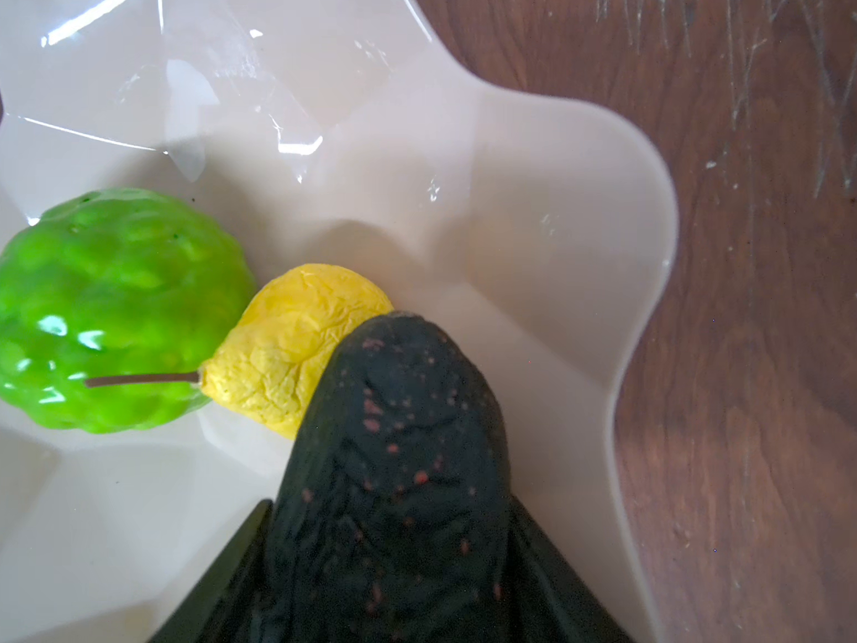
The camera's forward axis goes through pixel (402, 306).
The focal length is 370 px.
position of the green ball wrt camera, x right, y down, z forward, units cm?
[-7.1, 0.1, 9.5]

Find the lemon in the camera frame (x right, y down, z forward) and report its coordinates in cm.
[-2.6, 1.1, 10.1]

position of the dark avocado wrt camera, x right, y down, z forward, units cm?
[0.1, 2.0, 7.0]

